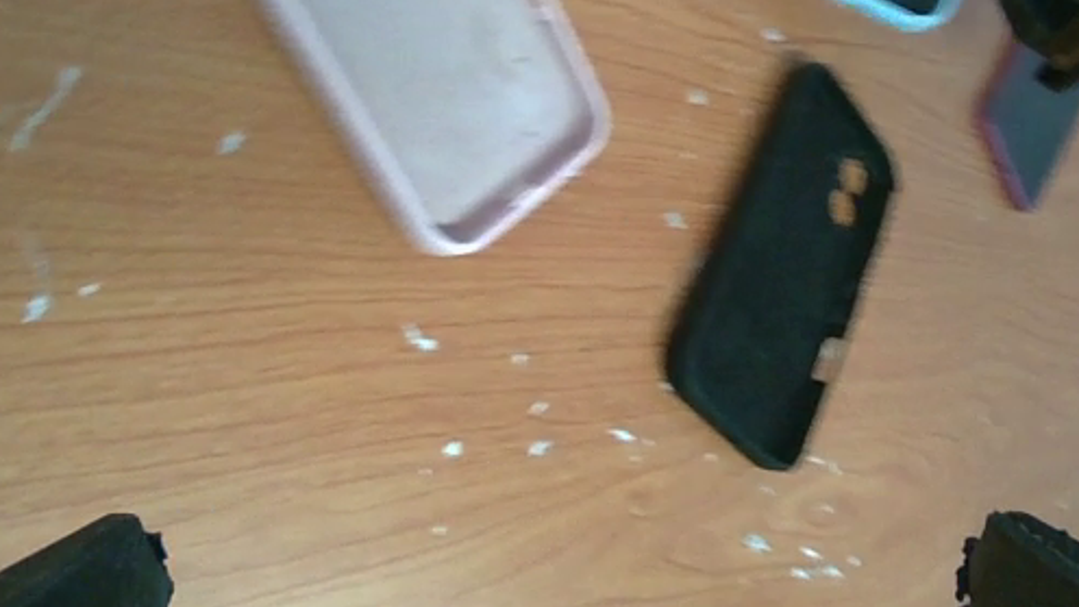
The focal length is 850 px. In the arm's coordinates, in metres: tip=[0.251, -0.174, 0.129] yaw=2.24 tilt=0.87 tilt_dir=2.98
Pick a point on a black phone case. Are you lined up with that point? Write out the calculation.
Black phone case: at (749, 360)
Where the gripper would land if lowered straight down: (200, 459)
Error right in the image ~ 0.188 m
Error up in the image ~ 0.021 m
Image right, in the arm's axes = (cos(yaw), sin(yaw)) = (cos(2.24), sin(2.24)) = (-0.620, 0.784)
Image up, in the arm's axes = (-sin(yaw), cos(yaw)) = (-0.784, -0.620)
Move = error right * image right + error up * image up = 0.188 * (-0.620, 0.784) + 0.021 * (-0.784, -0.620) = (-0.133, 0.134) m
Goal = tip + move = (0.251, -0.174) + (-0.133, 0.134) = (0.118, -0.040) m
Distance to move = sqrt((-0.133)**2 + 0.134**2) = 0.189 m
Lined up (within 0.02 m)? 0.189 >= 0.02, so no
